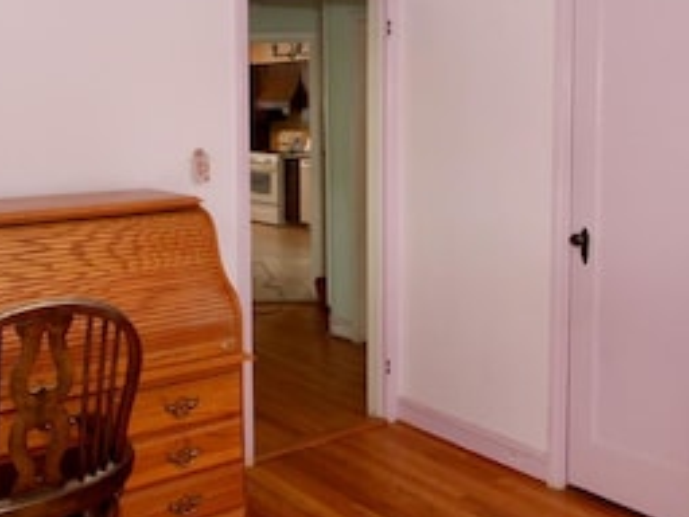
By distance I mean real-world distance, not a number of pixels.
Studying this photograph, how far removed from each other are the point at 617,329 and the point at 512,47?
1.12 meters

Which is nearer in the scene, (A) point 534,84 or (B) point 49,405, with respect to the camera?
(B) point 49,405

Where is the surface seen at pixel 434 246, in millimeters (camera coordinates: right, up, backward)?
(385, 58, -3784)

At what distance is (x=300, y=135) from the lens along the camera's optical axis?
8.54m

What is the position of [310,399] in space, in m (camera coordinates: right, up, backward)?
(-0.17, -0.68, -4.27)

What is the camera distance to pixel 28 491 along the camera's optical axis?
1.82 m

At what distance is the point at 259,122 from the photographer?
905 centimetres

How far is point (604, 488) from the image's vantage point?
326cm

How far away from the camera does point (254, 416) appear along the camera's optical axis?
3968 mm

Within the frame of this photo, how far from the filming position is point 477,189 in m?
3.54

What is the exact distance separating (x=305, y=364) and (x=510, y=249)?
1737 mm

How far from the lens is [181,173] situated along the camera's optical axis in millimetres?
3209

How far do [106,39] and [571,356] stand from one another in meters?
2.05

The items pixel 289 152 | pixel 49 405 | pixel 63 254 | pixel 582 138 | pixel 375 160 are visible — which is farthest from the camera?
pixel 289 152

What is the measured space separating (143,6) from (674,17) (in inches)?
70.9

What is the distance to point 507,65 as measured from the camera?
11.0ft

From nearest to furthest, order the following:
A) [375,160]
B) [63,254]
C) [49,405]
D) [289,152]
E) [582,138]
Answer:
[49,405]
[63,254]
[582,138]
[375,160]
[289,152]

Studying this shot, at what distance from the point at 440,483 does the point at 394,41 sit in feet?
6.09

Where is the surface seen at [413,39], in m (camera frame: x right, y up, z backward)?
(0.29, 0.96, -3.73)

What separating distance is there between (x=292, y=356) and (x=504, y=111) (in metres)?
2.16

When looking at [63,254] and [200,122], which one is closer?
[63,254]

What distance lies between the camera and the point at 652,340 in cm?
304

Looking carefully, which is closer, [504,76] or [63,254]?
[63,254]
